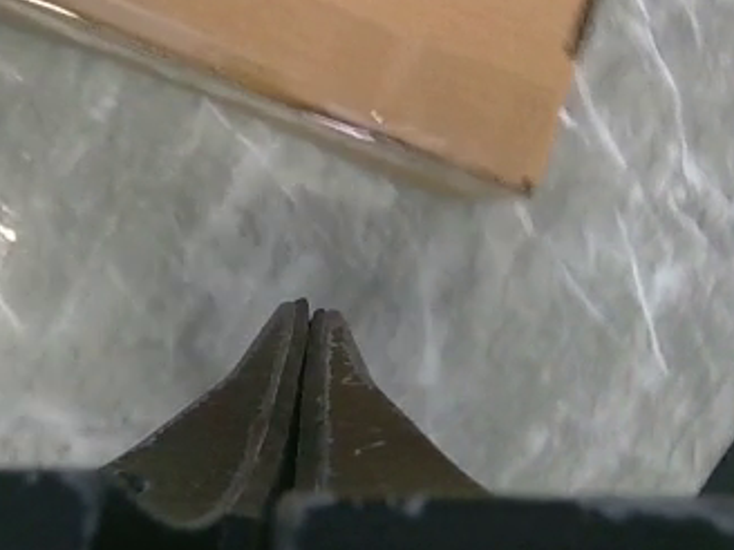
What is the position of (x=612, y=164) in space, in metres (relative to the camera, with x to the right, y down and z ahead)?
(0.074, -0.034, 0.264)

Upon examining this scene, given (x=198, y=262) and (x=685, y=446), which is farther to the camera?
(x=685, y=446)

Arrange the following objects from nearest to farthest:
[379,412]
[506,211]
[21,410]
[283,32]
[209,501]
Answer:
1. [209,501]
2. [379,412]
3. [283,32]
4. [21,410]
5. [506,211]

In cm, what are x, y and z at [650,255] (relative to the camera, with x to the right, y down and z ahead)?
(8.6, -0.6, 26.8)

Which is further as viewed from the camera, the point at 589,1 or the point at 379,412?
the point at 589,1

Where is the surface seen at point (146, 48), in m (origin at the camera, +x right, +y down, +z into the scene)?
(-0.047, -0.048, 0.182)

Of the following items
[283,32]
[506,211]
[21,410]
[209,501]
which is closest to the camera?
[209,501]

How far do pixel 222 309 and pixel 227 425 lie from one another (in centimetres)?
14.2

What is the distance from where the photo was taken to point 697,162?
27.2 centimetres

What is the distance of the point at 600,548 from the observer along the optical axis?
33 millimetres

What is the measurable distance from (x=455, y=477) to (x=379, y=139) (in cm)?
12.2

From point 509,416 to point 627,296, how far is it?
0.052 metres

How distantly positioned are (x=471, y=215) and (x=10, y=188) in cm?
12.5

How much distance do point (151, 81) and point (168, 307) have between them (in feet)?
0.196

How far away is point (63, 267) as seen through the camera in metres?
0.222

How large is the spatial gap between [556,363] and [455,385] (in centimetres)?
3.2

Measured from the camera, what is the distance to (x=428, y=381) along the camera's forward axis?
9.81 inches

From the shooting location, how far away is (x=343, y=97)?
0.187 m

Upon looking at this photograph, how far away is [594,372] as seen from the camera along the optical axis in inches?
10.37

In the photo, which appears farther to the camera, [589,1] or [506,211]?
[506,211]

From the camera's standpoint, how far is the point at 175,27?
7.00 inches

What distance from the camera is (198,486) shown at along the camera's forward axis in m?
0.077

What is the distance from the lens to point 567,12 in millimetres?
200
